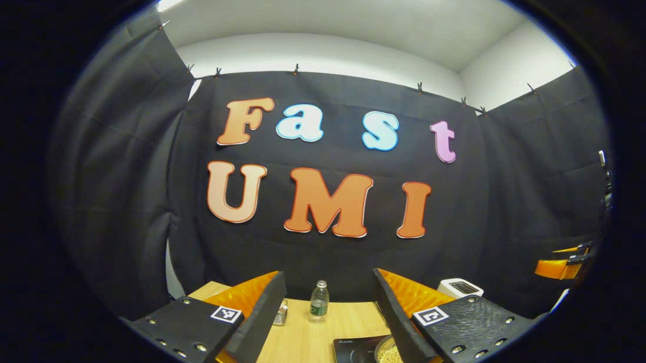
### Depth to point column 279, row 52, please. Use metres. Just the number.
1.087

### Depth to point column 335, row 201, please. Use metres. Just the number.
0.741

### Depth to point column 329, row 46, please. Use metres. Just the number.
1.107

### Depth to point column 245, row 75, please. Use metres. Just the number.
0.810

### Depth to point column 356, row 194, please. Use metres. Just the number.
0.742

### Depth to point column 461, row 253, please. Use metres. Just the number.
0.715

